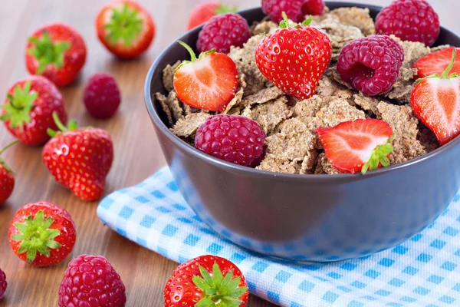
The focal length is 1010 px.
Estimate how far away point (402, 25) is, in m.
0.46
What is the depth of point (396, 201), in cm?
39.7
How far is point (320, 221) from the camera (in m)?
0.40
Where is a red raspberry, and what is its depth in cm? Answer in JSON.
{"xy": [231, 139], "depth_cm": 39.6}
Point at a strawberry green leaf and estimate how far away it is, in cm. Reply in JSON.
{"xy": [36, 236], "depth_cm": 44.9}
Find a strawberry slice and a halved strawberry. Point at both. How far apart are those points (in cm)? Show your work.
Strawberry slice: pixel (357, 144), depth ≈ 38.7 cm
Halved strawberry: pixel (439, 103), depth ≈ 40.5 cm
Gap in the image plane ≈ 3.9 cm
Depth gap = 40.5 - 38.7 = 1.8 cm
Total distance = √(gap in the image plane² + depth gap²) = √(3.9² + 1.8²) = 4.3 cm
